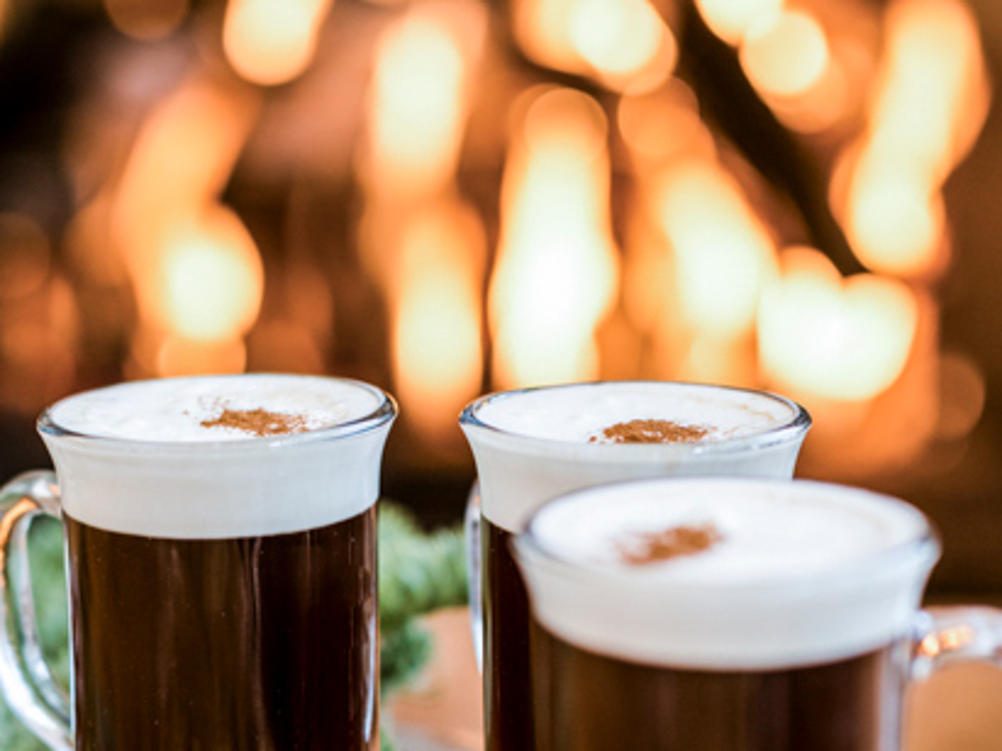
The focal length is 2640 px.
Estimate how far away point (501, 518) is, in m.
0.573
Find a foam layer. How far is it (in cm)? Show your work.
Location: (730, 574)
Opposite edges: (525, 569), (930, 569)
Apparent size = 930 - 525 = 405 px
Real size: about 7.4 cm
Distance = focal length * real size / apparent size = 2640 * 7.4 / 405 = 48.2 cm
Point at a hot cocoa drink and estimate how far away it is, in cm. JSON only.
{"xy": [213, 696], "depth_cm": 57.6}
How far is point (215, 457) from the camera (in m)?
0.551
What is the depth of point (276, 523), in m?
0.567
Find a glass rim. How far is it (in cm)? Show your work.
Location: (742, 583)
Opposite edges: (518, 535), (942, 544)
Apparent size = sqrt((942 - 518)^2 + (544 - 535)^2) = 424 px
Real size: about 7.7 cm
Distance = focal length * real size / apparent size = 2640 * 7.7 / 424 = 47.9 cm
